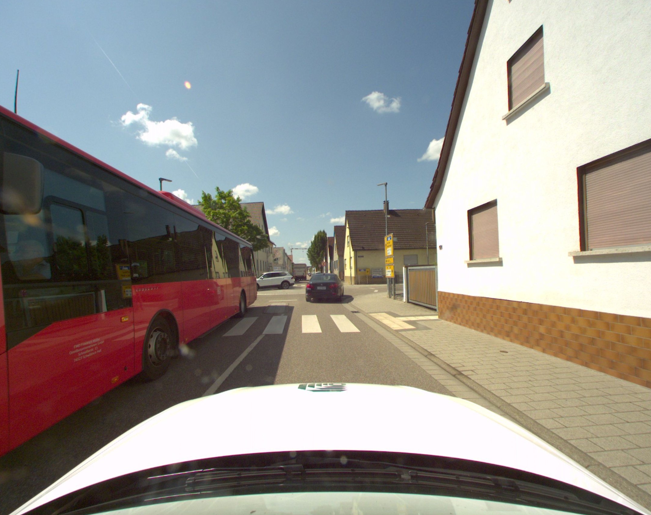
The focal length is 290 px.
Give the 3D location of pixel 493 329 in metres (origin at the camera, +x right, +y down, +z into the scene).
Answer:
(3.57, 1.53, 6.29)

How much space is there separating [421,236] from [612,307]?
3169 cm

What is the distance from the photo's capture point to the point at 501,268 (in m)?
6.05

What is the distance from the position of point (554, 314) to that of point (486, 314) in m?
1.80

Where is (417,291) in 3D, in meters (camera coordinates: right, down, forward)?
(3.82, 1.43, 12.21)

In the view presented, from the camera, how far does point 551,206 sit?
15.9ft

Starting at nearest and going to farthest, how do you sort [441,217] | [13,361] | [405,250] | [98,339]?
[13,361], [98,339], [441,217], [405,250]

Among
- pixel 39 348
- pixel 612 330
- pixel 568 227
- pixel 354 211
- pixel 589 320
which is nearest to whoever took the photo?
pixel 39 348

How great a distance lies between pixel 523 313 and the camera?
541 cm

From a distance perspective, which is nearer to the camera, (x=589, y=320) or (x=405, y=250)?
(x=589, y=320)

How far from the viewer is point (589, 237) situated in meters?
4.31

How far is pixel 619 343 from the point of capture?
12.4 feet

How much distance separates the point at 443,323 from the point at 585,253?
4229mm

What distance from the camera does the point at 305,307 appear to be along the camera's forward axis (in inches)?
507

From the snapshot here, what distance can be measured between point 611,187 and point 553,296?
171 centimetres

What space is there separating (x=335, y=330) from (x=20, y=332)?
6.13m

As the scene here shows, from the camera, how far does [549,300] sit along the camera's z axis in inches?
191

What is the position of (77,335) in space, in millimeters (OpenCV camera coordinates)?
(-2390, 740, 2737)

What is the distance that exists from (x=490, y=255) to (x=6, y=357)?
7429mm

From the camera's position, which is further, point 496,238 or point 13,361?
point 496,238

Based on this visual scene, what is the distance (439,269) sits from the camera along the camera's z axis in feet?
28.8

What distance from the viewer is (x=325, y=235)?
6063cm

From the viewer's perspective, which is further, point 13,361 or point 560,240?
point 560,240
